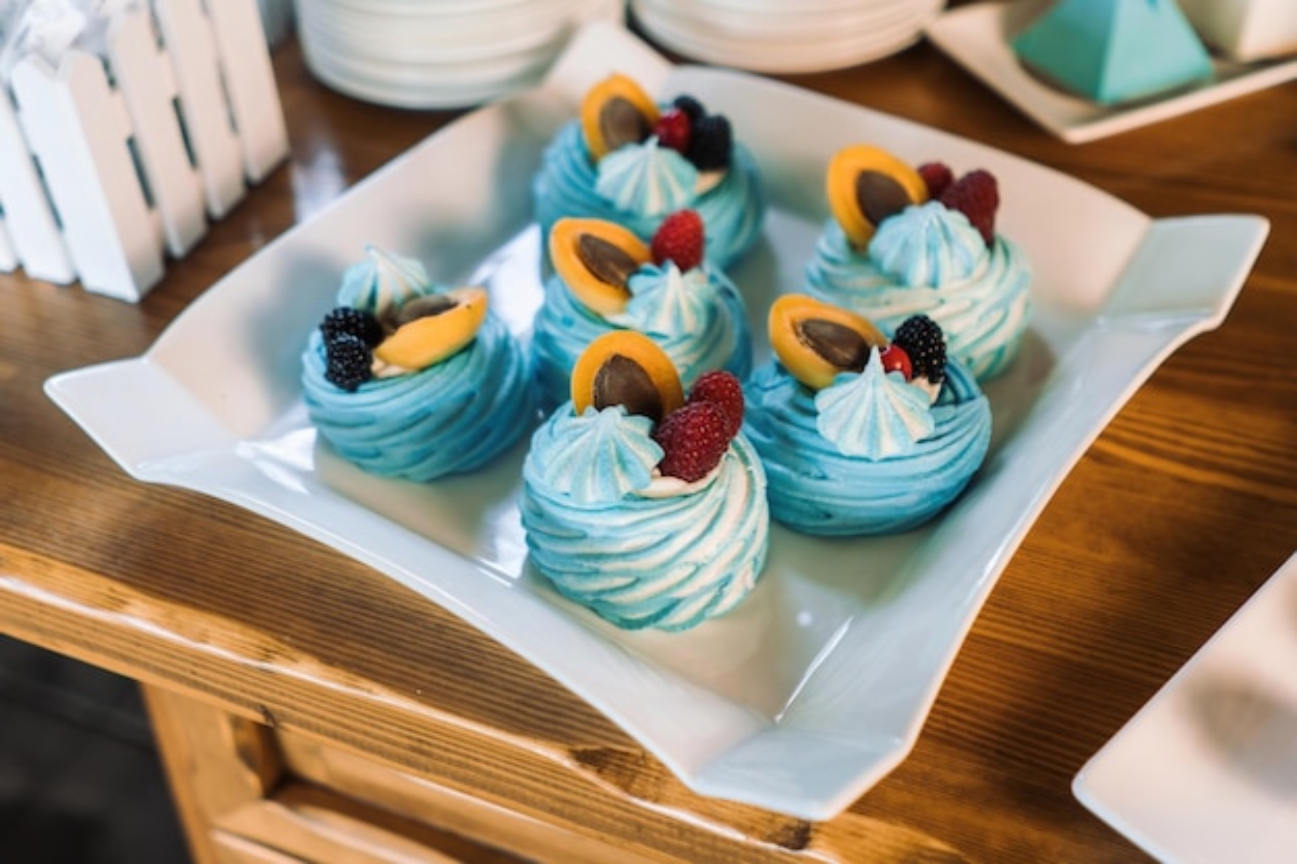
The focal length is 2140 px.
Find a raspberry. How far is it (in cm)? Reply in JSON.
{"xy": [693, 440], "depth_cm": 59.3}
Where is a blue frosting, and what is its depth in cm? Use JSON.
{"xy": [860, 479], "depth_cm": 63.2}
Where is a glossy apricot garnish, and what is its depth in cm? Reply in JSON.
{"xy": [819, 338], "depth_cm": 64.7}
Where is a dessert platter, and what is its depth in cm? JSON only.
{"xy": [811, 595], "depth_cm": 63.0}
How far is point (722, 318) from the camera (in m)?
0.69
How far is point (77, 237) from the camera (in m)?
0.70
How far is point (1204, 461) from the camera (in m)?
0.65
